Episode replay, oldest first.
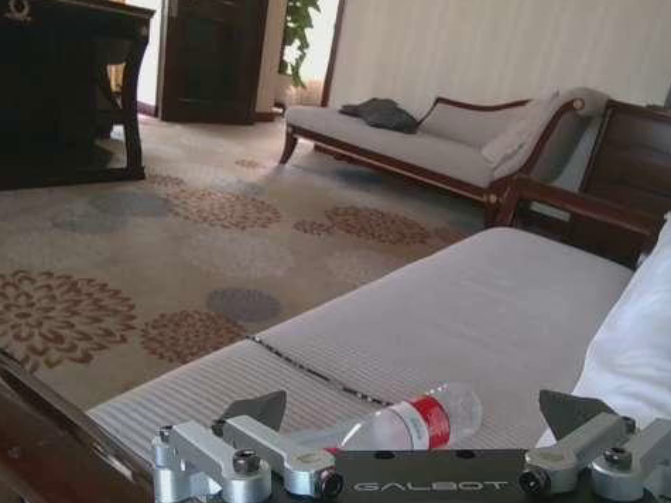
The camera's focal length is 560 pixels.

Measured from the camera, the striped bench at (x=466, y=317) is 0.98m away.
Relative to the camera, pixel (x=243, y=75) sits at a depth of 4.65m.
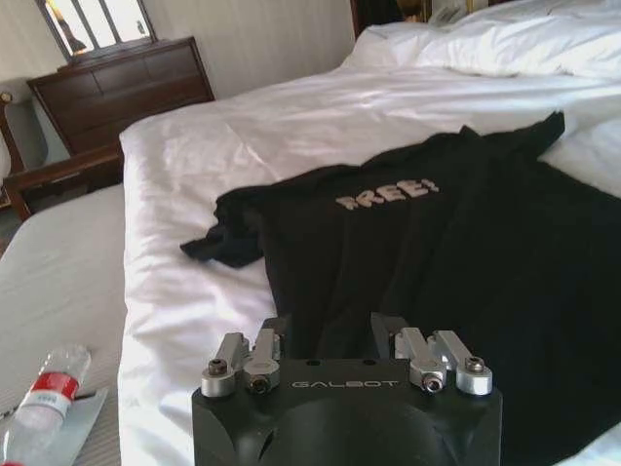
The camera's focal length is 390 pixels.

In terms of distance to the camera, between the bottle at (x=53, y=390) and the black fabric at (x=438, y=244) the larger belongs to the bottle.
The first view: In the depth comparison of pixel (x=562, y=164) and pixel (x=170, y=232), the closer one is pixel (x=170, y=232).
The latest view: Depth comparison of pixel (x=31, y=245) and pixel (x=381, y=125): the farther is pixel (x=31, y=245).
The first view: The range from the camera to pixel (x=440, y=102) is 3.76m.
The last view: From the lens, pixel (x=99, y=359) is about 0.68m away.
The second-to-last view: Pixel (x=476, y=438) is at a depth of 0.65m.
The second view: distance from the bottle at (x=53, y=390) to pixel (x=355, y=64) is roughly 1.72m
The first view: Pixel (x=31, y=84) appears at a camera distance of 2.44m.
